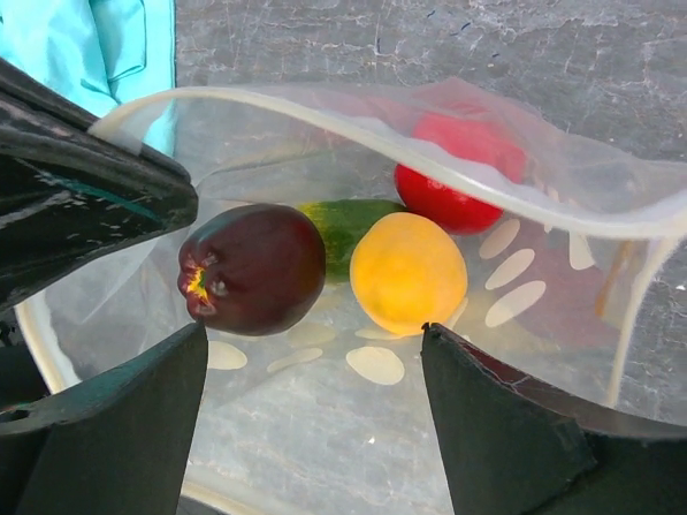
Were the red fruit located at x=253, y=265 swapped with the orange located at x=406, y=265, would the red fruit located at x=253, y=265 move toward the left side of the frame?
no
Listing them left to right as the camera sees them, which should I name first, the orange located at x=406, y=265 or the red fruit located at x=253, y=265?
the red fruit
